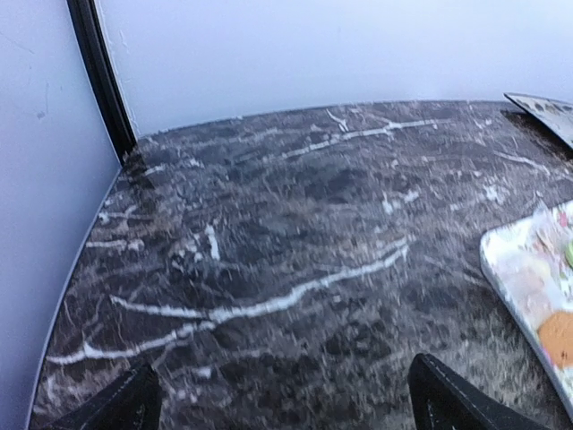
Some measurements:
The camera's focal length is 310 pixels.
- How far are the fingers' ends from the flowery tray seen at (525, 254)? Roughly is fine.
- approx. 8 inches
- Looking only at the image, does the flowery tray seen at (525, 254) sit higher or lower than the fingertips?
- higher
